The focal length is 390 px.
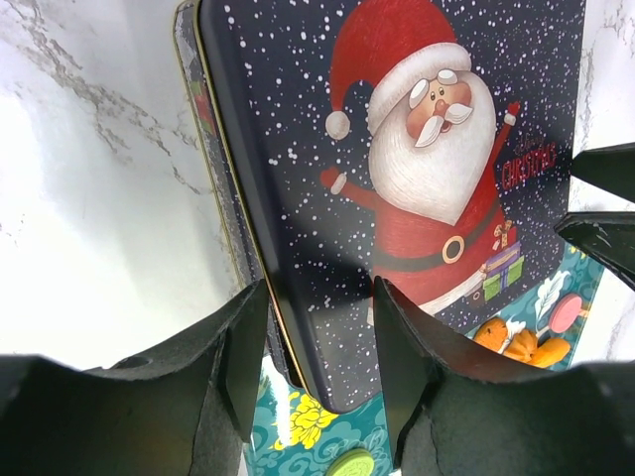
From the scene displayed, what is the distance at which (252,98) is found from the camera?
0.110m

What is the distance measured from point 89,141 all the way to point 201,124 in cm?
4.5

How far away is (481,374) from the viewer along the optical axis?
62 millimetres

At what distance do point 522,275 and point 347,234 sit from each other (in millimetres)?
117

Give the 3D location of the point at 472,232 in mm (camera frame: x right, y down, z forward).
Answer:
(66, -3, 173)

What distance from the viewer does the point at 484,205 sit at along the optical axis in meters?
0.172

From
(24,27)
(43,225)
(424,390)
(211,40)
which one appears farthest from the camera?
(43,225)

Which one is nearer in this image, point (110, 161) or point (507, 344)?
point (110, 161)

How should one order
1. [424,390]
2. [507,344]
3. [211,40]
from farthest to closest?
1. [507,344]
2. [211,40]
3. [424,390]

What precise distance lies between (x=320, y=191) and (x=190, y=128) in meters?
0.076

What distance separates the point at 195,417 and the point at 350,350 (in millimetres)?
99

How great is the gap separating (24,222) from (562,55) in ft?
0.778

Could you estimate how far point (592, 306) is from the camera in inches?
17.79

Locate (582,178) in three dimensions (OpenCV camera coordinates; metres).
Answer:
(0.138, -0.033, 0.205)

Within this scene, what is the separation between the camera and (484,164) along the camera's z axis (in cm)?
16.4

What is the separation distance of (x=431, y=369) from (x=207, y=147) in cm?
12.3

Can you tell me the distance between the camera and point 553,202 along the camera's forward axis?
0.659 ft

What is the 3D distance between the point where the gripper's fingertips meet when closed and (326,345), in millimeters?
23

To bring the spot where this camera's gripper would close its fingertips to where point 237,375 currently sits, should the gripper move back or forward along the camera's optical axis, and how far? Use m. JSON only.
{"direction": "back", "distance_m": 0.053}

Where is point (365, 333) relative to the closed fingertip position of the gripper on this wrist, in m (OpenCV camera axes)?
(0.019, 0.020, 0.010)

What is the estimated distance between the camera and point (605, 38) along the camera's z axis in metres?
0.272

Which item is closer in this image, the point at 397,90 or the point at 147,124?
the point at 397,90

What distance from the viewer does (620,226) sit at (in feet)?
0.534

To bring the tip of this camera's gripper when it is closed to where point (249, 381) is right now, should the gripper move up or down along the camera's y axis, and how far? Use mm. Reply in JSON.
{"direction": "down", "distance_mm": 22}

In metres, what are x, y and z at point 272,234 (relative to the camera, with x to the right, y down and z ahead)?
(-0.017, -0.002, 0.127)

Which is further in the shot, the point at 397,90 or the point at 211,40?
the point at 397,90

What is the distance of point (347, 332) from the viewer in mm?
154
